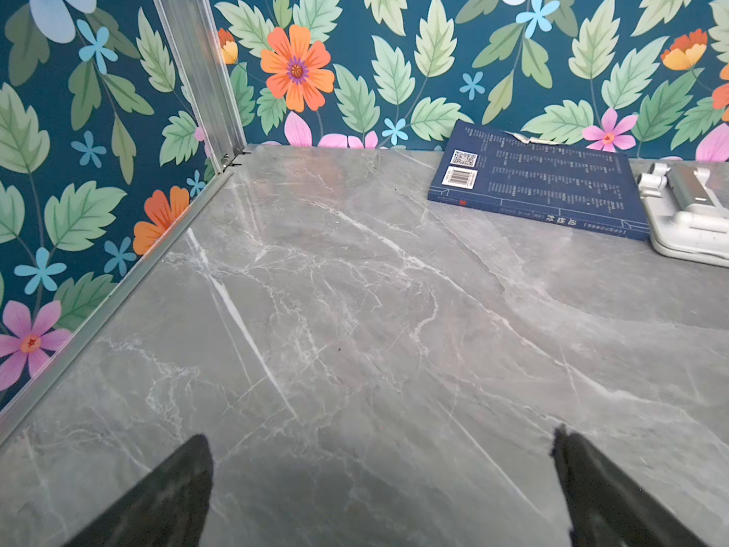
Would shoving the blue book at (560, 184) leftward bring it closer to the middle of the picture?
=> yes
Which vertical edge of the picture, right or left, is nearest to the blue book at (560, 184)?
=> right
Pulling the white stand at (699, 232) toward the side edge of the photo it's farthest from: right or left?
=> left
